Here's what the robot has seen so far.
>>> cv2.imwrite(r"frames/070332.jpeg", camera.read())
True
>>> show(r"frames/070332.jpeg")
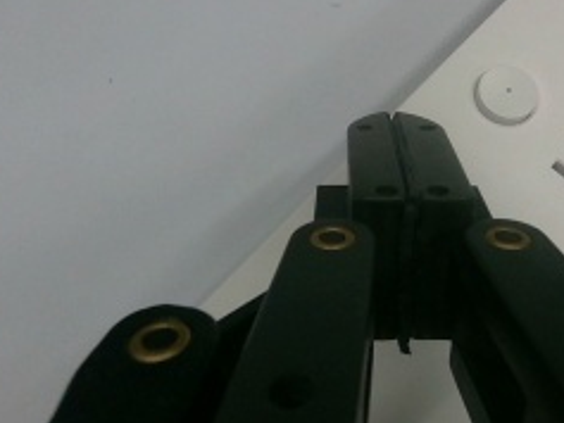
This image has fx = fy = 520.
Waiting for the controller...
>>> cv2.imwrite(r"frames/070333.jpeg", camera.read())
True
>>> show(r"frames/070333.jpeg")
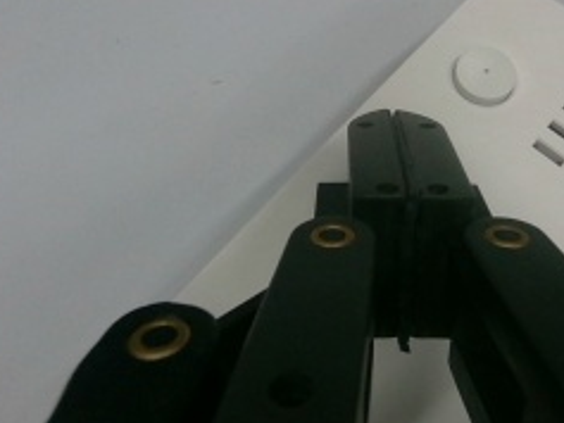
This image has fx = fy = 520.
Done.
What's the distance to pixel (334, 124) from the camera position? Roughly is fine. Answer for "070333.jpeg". 15 centimetres
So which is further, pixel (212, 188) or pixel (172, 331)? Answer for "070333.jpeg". Pixel (212, 188)
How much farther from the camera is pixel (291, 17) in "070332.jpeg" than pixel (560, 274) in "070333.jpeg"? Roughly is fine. 10 centimetres
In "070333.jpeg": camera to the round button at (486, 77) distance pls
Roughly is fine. 12 centimetres
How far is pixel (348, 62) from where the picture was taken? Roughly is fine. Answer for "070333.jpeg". 16 centimetres
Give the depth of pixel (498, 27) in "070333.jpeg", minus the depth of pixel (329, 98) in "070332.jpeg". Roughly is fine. -3 centimetres
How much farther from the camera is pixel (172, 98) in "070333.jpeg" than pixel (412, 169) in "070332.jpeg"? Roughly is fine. 7 centimetres
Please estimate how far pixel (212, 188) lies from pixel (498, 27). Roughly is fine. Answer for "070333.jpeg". 9 centimetres
